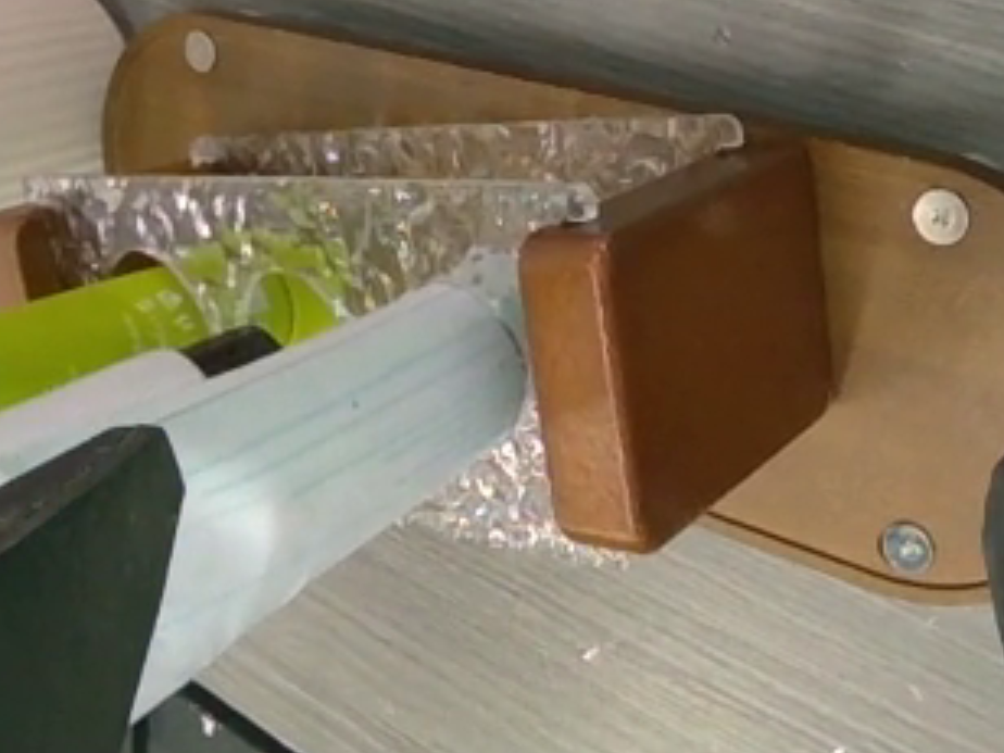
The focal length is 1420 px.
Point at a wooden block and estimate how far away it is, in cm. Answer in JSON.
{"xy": [676, 291], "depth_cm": 25.2}
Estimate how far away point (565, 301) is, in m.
0.241
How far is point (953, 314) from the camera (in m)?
0.287
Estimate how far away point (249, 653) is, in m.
0.515
